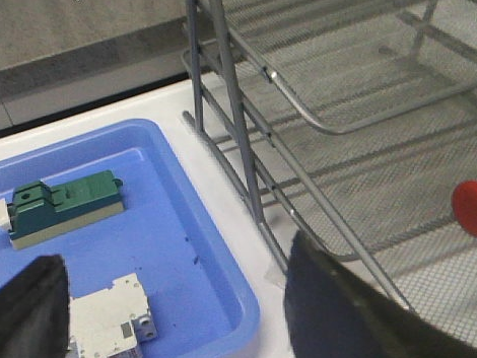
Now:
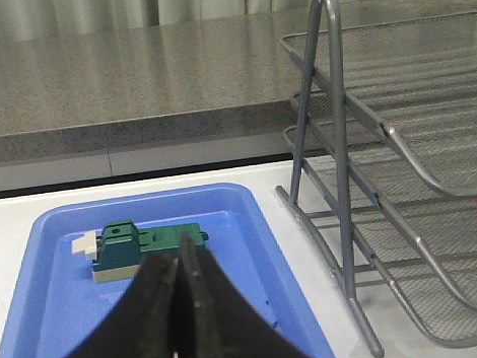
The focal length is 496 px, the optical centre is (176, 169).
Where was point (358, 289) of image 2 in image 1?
[266, 210]
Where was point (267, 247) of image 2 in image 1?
[179, 185]
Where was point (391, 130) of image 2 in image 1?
[273, 74]
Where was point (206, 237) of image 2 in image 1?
[120, 184]
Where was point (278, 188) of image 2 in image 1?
[185, 113]
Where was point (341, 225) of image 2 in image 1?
[243, 157]
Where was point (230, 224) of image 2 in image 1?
[142, 161]
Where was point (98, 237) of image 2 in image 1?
[10, 205]
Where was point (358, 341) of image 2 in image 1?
[271, 262]
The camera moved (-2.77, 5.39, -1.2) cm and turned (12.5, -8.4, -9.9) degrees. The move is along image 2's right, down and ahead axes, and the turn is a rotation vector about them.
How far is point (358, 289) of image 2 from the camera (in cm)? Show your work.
In image 1: (266, 210)
Lens distortion: small
With the camera's turn undone = (266, 210) rotated by (-12.5, 8.4, 9.9) degrees = (331, 349)
Disparity in y = 349 - 289 = 60 px
Pixels from centre = 349 - 169 = 180 px
Depth = (focal length * move down - pixels from centre * move ahead) / disparity = (496 * 5.39 - 180 * (-1.2)) / 60 = (2673.44 - (-216)) / 60 = 2889.44 / 60 = 48.2 cm
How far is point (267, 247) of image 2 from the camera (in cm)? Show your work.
In image 1: (179, 185)
Lens distortion: small
With the camera's turn undone = (179, 185) rotated by (-12.5, 8.4, 9.9) degrees = (241, 303)
Disparity in y = 303 - 247 = 56 px
Pixels from centre = 303 - 169 = 134 px
Depth = (focal length * move down - pixels from centre * move ahead) / disparity = (496 * 5.39 - 134 * (-1.2)) / 56 = (2673.44 - (-160.8)) / 56 = 2834.24 / 56 = 50.6 cm
